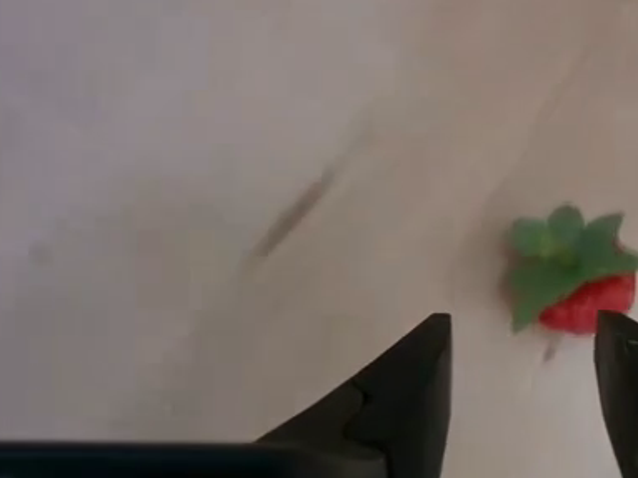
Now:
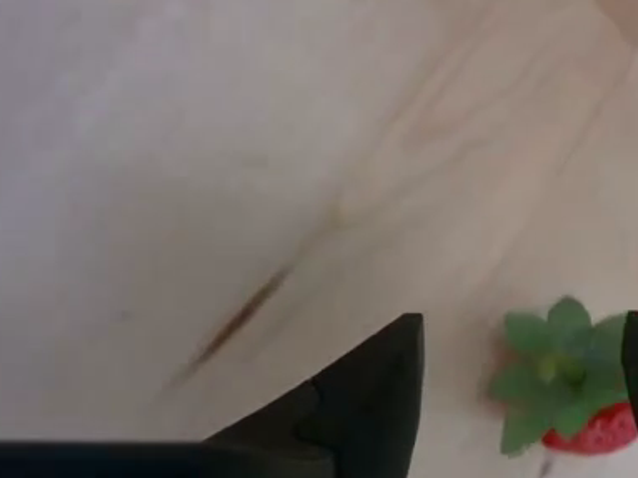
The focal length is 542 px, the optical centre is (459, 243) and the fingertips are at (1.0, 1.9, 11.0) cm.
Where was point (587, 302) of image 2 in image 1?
[583, 209]
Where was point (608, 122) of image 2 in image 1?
[600, 58]
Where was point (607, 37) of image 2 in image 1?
out of view
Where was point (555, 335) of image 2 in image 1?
[554, 233]
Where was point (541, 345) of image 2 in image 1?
[543, 245]
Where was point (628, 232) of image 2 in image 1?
[619, 152]
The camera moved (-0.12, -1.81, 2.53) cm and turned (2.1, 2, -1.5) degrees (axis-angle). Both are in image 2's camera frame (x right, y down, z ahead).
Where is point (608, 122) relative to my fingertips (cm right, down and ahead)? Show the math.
Same point in image 1: (600, 58)
Lens distortion: small
Corrected for the turn = (600, 58) rotated by (-2.1, -2, 1.5) degrees = (583, 85)
Shift in y = 85 - 122 = -37 px
Pixels from centre = 85 - 243 = -158 px
Depth = (focal length * move down - pixels from centre * move ahead) / shift = (542 * (-1.81) - (-158) * 2.53) / (-37) = (-981.02 - (-399.74)) / (-37) = -581.28 / (-37) = 15.7 cm
Right of the camera = (x - centre x) * depth / focal length = (608 - 459) * 15.7 / 542 = 4.3 cm
Down from the camera = (y - centre y) * depth / focal length = (122 - 243) * 15.7 / 542 = -3.5 cm
From the fingertips = (right, down, depth) - fingertips = (4.3, -3.5, 15.7) - (1.0, 1.9, 11.0) = (3.3, -5.4, 4.7) cm
Would the fingertips close on that exact spot? no
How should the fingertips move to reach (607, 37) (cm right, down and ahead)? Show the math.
Same point in image 1: out of view, so can't triangulate
Estimated depth ~ 15.1 cm
Right of the camera = (x - centre x) * depth / focal length = (607 - 459) * 15.1 / 542 = 4.1 cm
Down from the camera = (y - centre y) * depth / focal length = (37 - 243) * 15.1 / 542 = -5.7 cm
From the fingertips = (right, down, depth) - fingertips = (4.1, -5.7, 15.1) - (1.0, 1.9, 11.0) = (3.1, -7.6, 4.1) cm
Would the fingertips close on that exact spot? no
